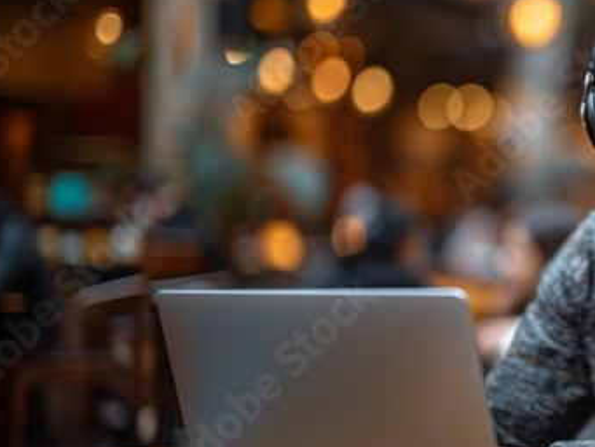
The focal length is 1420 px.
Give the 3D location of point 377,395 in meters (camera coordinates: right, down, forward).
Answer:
(0.08, 0.16, 1.34)

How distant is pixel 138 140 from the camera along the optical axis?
1065 cm

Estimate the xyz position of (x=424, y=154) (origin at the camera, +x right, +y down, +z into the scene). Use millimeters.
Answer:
(1607, -869, 17847)

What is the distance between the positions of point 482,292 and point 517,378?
5272 mm

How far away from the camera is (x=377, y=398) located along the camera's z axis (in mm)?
1346

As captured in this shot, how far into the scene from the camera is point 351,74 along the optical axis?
14.8m

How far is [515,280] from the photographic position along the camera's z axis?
5.69 meters

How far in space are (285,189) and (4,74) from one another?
4144 mm

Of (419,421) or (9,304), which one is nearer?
(419,421)

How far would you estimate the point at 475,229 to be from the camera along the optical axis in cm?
1197

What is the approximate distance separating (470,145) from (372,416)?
1733cm

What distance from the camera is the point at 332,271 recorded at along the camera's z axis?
23.0ft

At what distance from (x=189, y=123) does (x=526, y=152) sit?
468cm

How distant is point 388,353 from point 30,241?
4.91m

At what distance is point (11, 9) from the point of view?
25.9ft

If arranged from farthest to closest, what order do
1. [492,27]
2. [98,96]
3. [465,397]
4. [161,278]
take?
1. [492,27]
2. [98,96]
3. [161,278]
4. [465,397]

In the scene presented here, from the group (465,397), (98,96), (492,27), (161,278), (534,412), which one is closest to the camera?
(465,397)

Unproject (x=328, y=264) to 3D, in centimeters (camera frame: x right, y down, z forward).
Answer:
(17, 22, 773)

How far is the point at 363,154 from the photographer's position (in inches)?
664

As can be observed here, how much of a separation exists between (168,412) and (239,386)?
417cm

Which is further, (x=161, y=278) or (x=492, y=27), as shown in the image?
(x=492, y=27)

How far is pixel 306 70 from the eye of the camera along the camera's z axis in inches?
533
